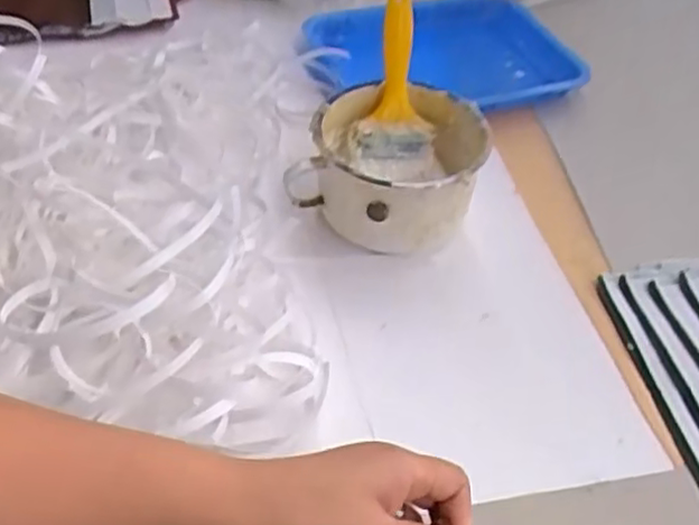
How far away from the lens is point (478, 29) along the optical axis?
80.7cm

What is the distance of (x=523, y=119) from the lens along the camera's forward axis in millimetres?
757

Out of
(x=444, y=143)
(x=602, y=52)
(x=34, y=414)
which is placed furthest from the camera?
(x=602, y=52)

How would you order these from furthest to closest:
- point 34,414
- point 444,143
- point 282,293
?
point 444,143 → point 282,293 → point 34,414

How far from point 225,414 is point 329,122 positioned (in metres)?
0.301

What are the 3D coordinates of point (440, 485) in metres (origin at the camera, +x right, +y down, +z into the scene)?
(0.042, 0.102, 0.338)

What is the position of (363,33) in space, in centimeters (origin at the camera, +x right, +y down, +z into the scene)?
(1.5, -25.2, 80.8)

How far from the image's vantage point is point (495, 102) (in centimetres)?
73.6

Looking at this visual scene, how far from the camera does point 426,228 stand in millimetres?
595

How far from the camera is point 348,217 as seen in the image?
0.618 m

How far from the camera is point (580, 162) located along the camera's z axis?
2.559 ft

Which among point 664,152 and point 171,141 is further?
point 664,152

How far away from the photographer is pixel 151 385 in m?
0.463

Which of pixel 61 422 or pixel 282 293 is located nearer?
pixel 61 422

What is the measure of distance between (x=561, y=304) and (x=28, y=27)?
61.5 centimetres

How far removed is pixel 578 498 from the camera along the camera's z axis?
1.634 feet

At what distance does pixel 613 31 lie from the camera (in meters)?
0.742

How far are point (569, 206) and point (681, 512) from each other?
319 millimetres

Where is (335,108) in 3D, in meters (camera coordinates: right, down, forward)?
(-0.012, -0.133, 0.634)

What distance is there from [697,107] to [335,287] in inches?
17.65

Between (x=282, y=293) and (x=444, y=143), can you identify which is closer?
(x=282, y=293)

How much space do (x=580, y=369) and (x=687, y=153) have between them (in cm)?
36.3

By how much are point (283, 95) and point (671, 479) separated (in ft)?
1.698
